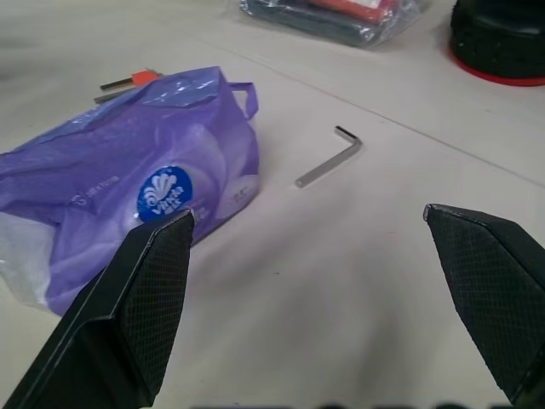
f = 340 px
The distance from the camera to the loose hex key at pixel column 333, row 163 is 0.248 metres.
The distance from the camera to the point at column 65, row 138 comes out to 0.148 metres.
Looking through the camera, the point at column 438, row 66 is about 0.370 metres away.
Of the point at column 260, row 355 and the point at column 195, row 94, the one sitting further away is the point at column 195, row 94.
